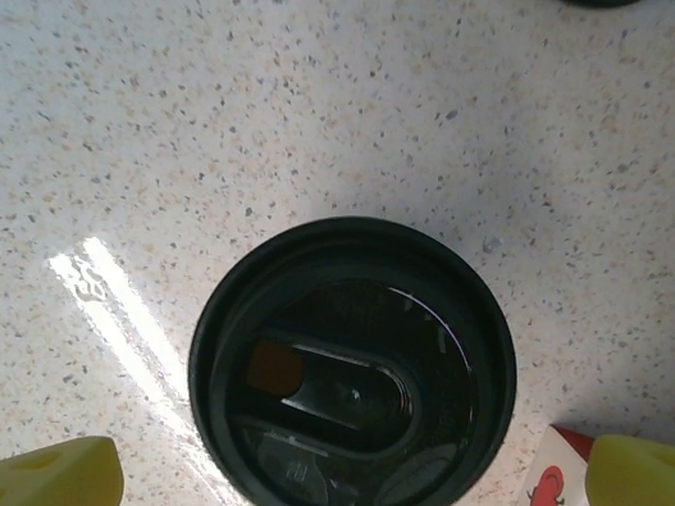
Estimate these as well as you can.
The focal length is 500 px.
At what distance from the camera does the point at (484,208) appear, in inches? Approx. 9.4 in
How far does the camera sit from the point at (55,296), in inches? Approx. 9.7 in
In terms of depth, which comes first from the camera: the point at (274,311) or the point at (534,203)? The point at (274,311)
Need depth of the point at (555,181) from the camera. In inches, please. Approx. 9.3 in
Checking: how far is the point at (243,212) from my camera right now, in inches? Approx. 9.5 in
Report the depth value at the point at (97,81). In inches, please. Approx. 9.3 in
